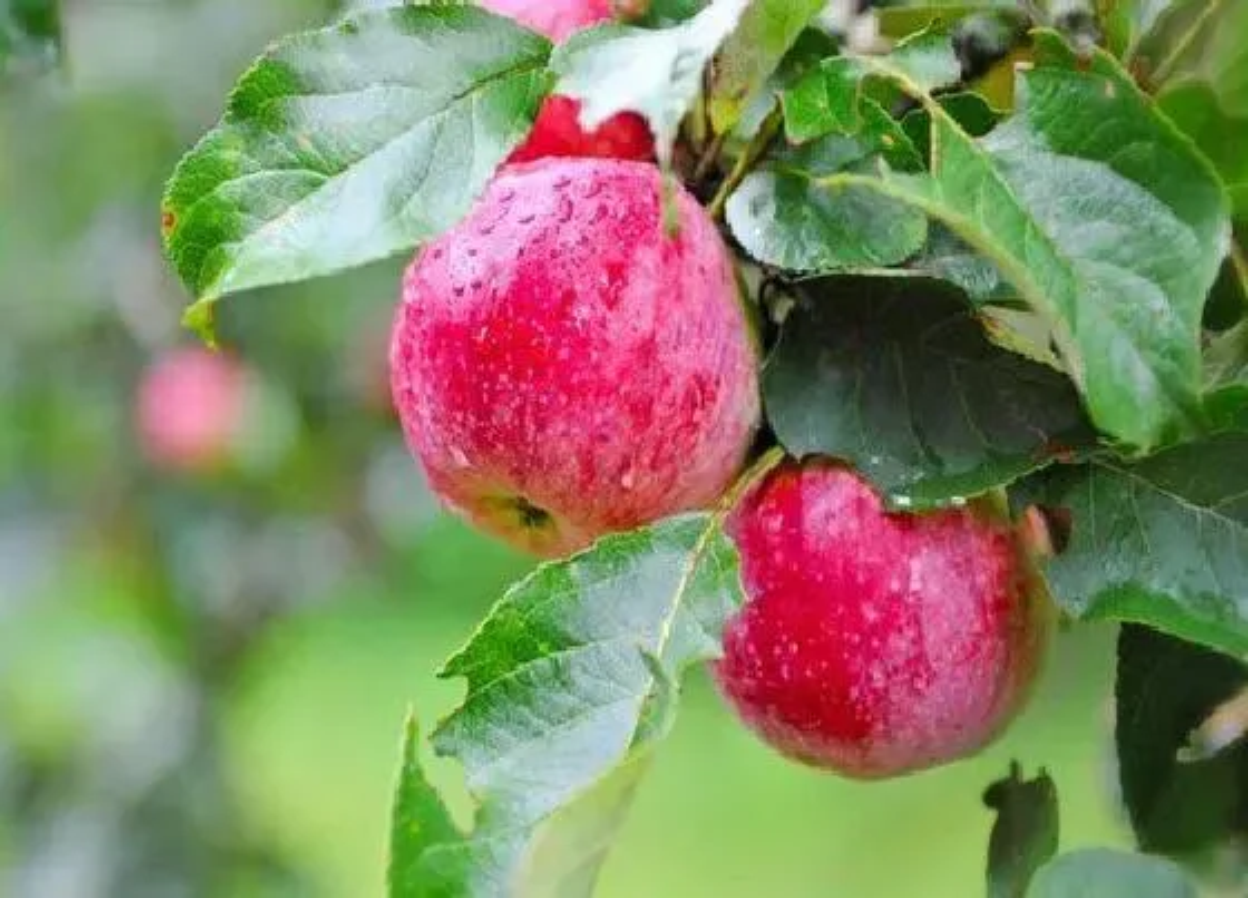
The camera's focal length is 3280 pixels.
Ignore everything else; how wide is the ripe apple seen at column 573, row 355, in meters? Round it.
0.07 meters
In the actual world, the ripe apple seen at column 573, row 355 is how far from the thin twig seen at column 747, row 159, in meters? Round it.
0.06 meters
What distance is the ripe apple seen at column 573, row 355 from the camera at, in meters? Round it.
0.64 meters
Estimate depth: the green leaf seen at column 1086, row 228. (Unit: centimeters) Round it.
59 centimeters
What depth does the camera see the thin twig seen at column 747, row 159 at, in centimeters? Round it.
66 centimeters
